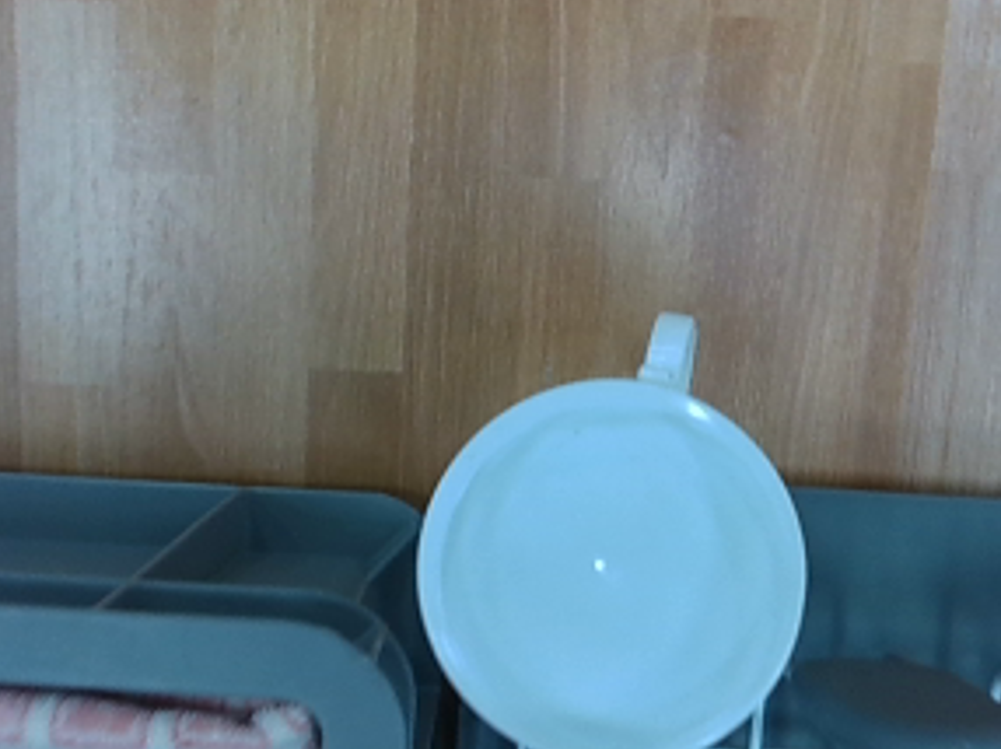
open gripper how much for the cup at (617, 572)? Tell me briefly. Answer: About 2.6 inches, judging by the image.
Compare the depth of the wooden table at (344, 204) and the cup at (617, 572). Which is farther? Tell me briefly. Answer: The wooden table, I'd say.
How far would I have to move to get from the cup at (617, 572) to the wooden table at (344, 204) in a straight line? Answer in a sentence. Answer: I get 6.2 inches.
